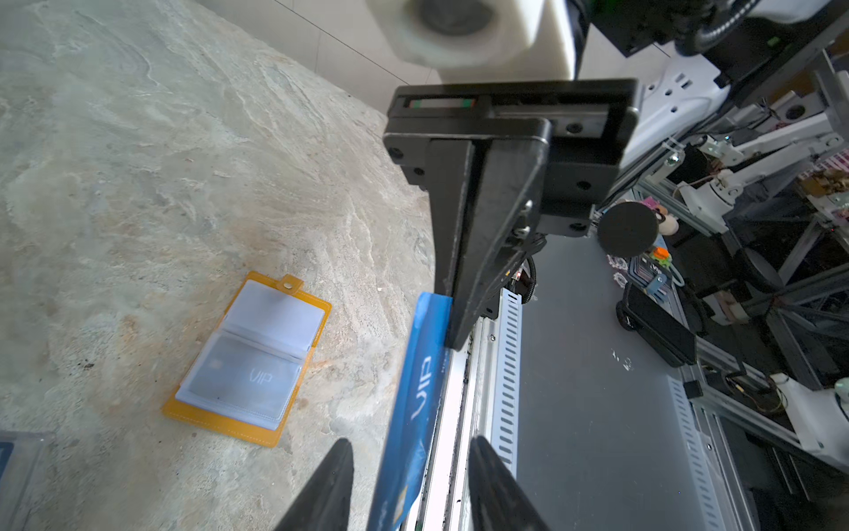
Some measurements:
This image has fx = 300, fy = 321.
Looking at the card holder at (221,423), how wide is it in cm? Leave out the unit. 10.2
